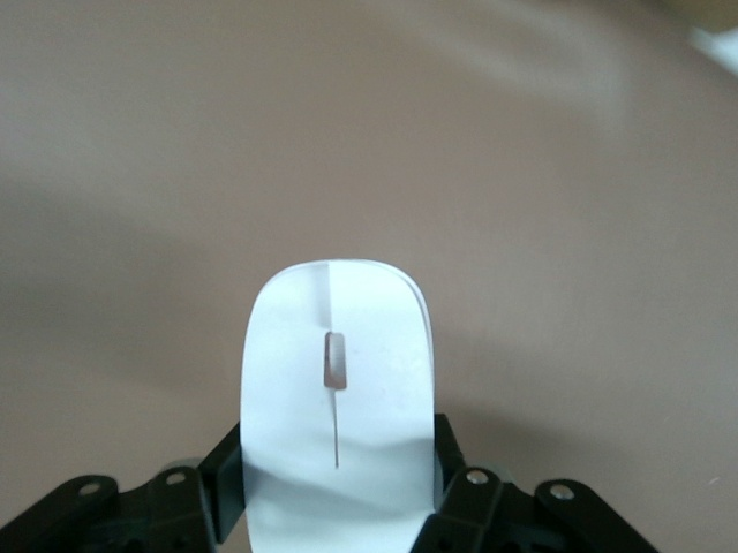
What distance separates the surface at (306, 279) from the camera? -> The camera is 137 millimeters from the surface at (306, 279).
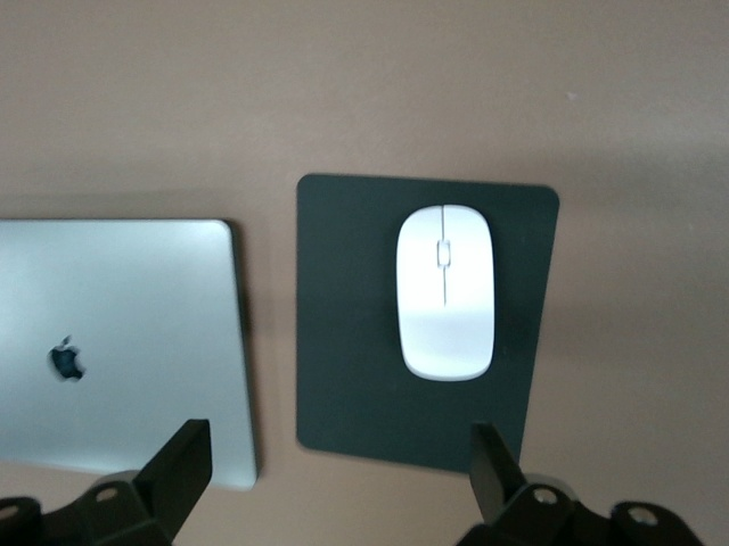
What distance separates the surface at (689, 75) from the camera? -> The camera is 238 millimeters from the surface at (689, 75).
